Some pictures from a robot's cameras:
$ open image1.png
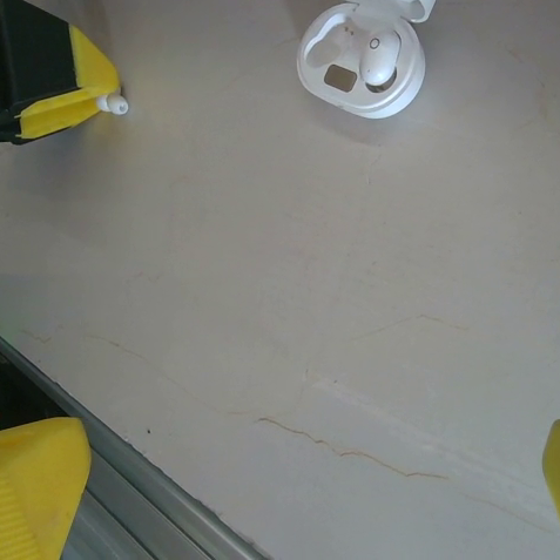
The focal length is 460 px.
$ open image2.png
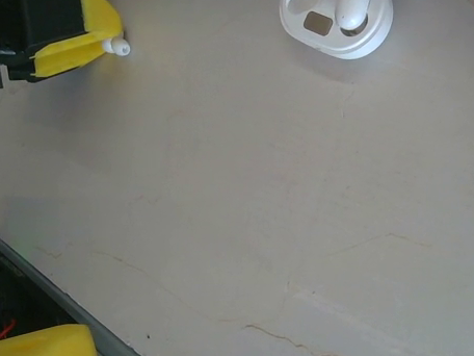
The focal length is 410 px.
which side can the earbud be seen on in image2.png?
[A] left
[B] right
B
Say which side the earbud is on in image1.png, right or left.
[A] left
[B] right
B
